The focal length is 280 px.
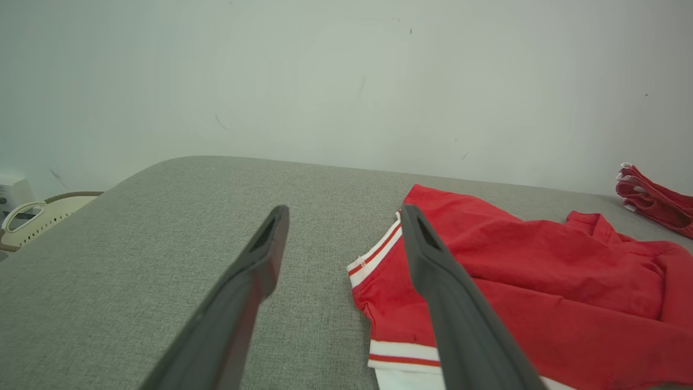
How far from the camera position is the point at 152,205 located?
32.6 centimetres

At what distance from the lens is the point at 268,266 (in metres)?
0.083

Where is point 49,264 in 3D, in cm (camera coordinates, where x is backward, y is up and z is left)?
(-24.0, -6.4, 27.1)

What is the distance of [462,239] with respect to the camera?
0.239m

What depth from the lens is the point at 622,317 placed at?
20.7 centimetres

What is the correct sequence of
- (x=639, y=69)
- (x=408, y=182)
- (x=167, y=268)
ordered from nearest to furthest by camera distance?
(x=167, y=268) < (x=408, y=182) < (x=639, y=69)

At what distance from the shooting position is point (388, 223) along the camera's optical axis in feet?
1.060

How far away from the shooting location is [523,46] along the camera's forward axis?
0.550 metres

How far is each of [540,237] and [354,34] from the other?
1.553ft

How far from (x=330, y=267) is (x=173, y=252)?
14.8 centimetres

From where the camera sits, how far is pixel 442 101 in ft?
1.945

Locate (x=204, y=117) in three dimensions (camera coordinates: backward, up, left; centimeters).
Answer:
(-59.6, 16.9, 30.9)

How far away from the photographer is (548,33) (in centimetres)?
53.9

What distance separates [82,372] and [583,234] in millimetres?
408

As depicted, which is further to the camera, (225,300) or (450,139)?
(450,139)

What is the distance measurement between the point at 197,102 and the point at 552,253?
65.1cm

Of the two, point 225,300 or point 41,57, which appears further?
point 41,57

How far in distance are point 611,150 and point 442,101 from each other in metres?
0.434

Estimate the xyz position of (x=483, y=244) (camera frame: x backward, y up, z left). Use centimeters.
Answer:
(-24.1, -4.2, -11.5)

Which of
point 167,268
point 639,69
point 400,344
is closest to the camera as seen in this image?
point 400,344

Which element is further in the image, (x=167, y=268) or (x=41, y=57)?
(x=41, y=57)

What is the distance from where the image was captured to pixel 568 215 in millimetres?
371

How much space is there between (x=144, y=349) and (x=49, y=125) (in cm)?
73.3
